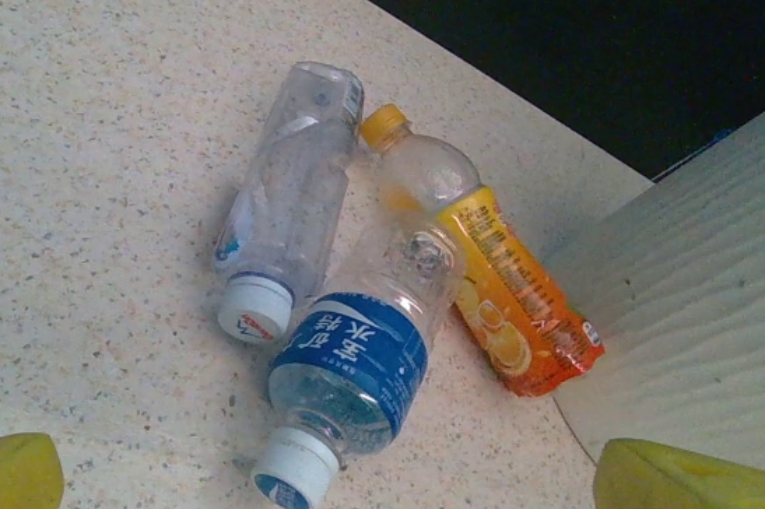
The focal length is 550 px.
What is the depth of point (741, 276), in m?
0.279
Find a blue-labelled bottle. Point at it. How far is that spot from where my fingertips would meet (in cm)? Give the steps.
Where the fingertips would meet: pixel (326, 465), depth ≈ 9.3 cm
Blue-labelled bottle: pixel (348, 374), depth ≈ 22.1 cm
Forward = object depth - fingertip depth = 22.1 - 9.3 = 12.8 cm
Right of the fingertips ≈ 1.1 cm
Down from the fingertips ≈ 1.0 cm
Distance = √(forward² + right² + down²) = √(12.8² + 1.1² + 1.0²) = 12.9 cm
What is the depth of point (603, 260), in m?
0.360
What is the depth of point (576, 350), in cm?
31.0
